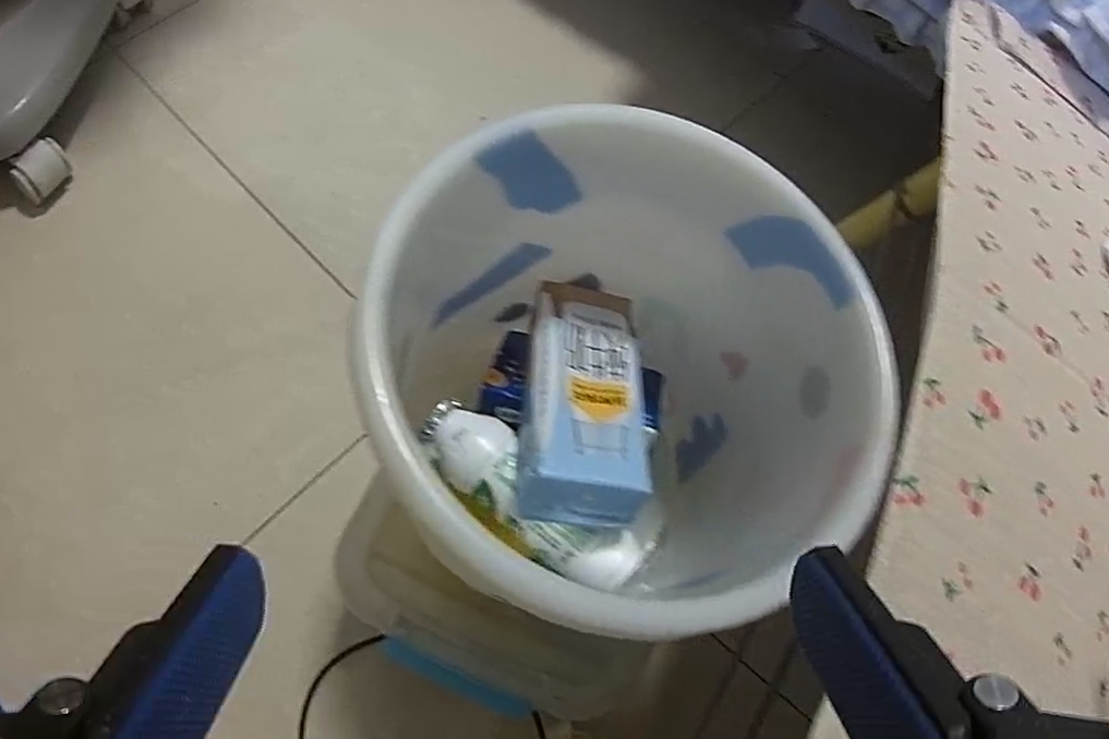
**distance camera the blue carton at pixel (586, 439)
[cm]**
~26.9 centimetres

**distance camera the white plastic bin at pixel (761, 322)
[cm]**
~28.0 centimetres

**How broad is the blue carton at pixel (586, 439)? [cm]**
~5.1 centimetres

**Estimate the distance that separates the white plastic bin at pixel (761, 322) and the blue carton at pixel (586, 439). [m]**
~0.093 metres

